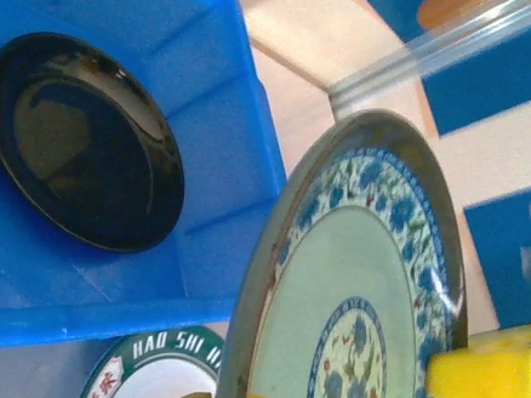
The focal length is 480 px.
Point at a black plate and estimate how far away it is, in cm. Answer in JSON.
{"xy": [81, 137], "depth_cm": 30.9}
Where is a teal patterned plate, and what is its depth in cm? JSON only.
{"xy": [350, 299], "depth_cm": 14.0}
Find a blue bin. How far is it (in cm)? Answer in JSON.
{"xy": [4, 279], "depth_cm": 25.0}
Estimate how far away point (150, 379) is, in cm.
30.5
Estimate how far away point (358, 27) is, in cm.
62.4
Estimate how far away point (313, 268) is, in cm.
12.2
